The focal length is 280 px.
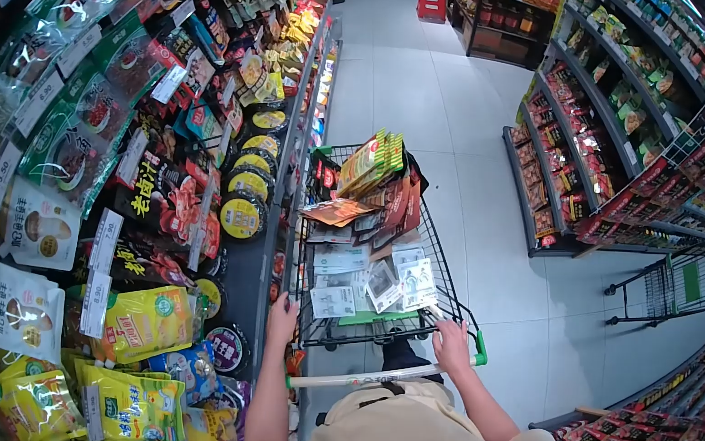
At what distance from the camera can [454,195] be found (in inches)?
72.63

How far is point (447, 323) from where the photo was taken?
0.627 metres

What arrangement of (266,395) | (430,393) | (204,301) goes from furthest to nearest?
(204,301) → (430,393) → (266,395)

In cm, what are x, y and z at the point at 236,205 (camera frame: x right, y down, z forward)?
(-44.1, -6.4, 100.3)

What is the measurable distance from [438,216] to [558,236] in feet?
2.756

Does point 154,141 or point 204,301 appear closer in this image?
point 154,141

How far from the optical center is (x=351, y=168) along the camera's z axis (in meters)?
1.013

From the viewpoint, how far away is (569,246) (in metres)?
1.548

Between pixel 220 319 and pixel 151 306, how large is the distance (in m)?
0.615

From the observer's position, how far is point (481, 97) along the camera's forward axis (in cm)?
225.5

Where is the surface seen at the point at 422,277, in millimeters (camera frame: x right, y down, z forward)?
(238, 193, 916)

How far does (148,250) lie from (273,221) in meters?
0.615

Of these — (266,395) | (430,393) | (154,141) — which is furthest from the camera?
(154,141)

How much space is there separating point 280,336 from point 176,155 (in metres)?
0.642

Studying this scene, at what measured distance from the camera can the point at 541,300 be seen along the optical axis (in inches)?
60.44

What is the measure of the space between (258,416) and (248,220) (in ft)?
2.455

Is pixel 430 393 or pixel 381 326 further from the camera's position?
pixel 381 326

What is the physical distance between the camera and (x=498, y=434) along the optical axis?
0.355 metres

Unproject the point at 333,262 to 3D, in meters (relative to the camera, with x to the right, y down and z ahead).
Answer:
(-0.070, 0.153, 1.025)

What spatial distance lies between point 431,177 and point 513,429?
1.770 meters

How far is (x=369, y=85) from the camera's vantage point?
7.660 ft

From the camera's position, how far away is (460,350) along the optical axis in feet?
1.833

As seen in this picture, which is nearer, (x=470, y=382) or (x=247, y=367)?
(x=470, y=382)
